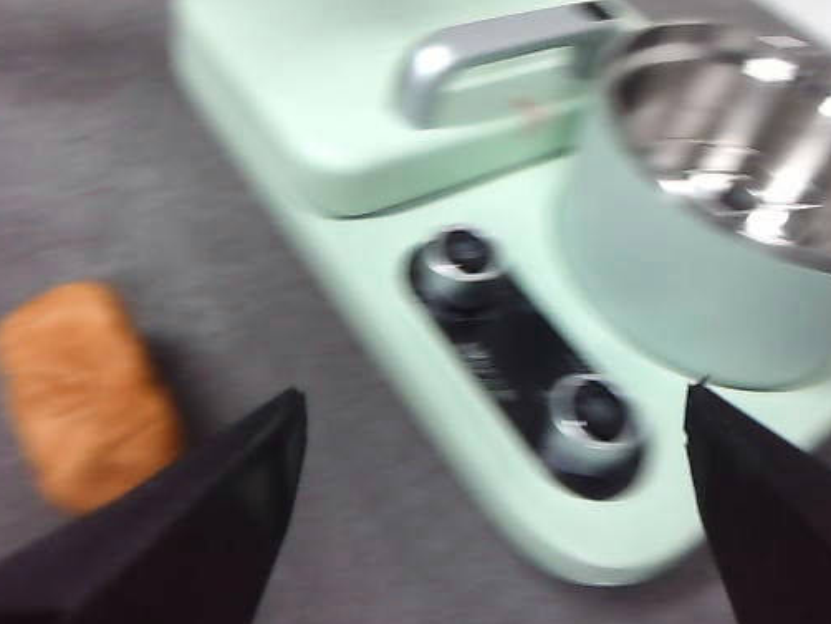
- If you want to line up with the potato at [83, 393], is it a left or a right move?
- Left
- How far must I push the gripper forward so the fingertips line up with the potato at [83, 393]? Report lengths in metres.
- 0.130 metres
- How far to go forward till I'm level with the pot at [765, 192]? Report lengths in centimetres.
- 24.9 centimetres
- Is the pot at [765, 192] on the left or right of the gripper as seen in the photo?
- Right
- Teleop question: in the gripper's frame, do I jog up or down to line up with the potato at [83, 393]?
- Down
